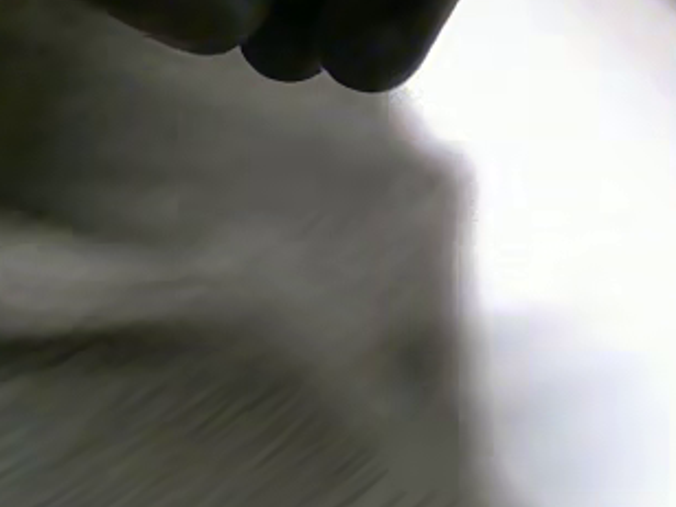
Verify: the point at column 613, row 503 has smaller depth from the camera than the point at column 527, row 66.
Yes.
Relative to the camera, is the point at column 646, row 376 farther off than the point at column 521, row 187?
No.
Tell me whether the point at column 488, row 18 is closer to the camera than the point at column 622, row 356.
No.
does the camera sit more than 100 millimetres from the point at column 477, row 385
Yes.
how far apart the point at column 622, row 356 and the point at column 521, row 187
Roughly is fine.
87 millimetres.
